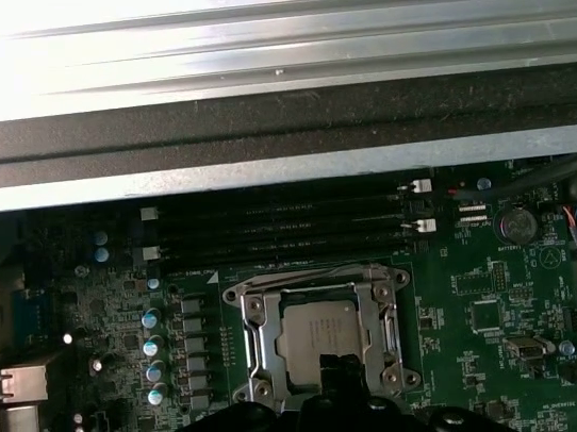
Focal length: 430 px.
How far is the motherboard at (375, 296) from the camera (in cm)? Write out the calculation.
Actual size ≈ 30.6 cm
Opposite edges: (13, 296), (573, 296)
Size in pixels = 573 - 13 = 560 px
Depth = focal length × actual size / size in pixels = 430 × 30.6 / 560 = 23.5 cm
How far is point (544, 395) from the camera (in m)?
0.231
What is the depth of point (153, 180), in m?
0.086
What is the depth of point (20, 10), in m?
0.260
